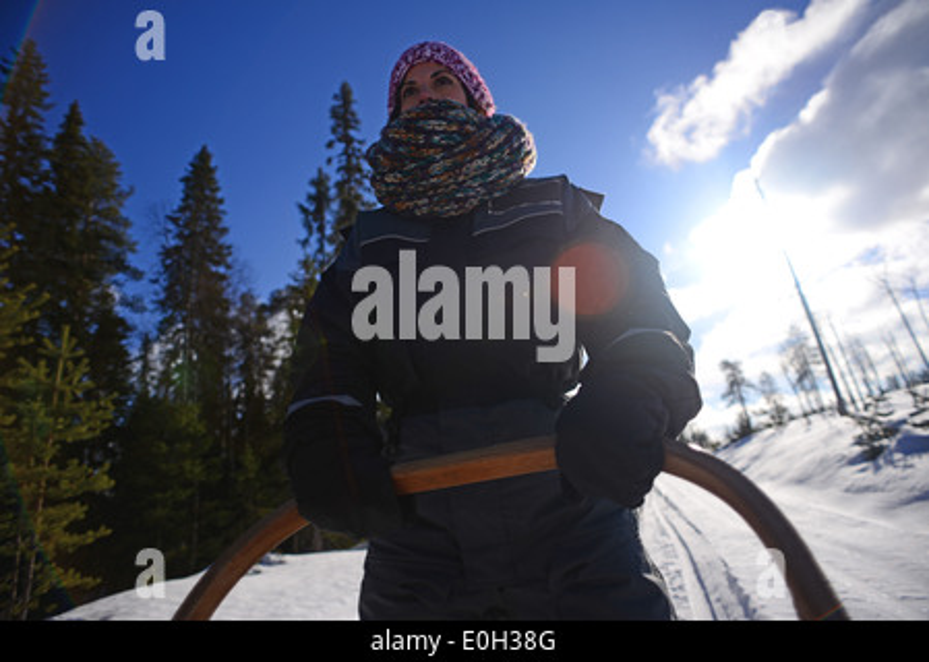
Question: The surface at (551, 394) — depth, in centimeters?
Answer: 81cm

Question: The patterned knit scarf — depth, in centimeters?
Answer: 91cm

Question: The glove at pixel (613, 439) — depth, in centimeters?
Answer: 62cm

Question: The person on sled — depth, in centimeters?
Answer: 81cm

Question: The surface at (481, 534) — depth, in centimeters?
Answer: 73cm

Question: The surface at (470, 214) — depth, in centimeters?
Answer: 93cm

Question: the camera and the surface at (584, 431) less than 36cm apart? Yes or no?
Answer: no

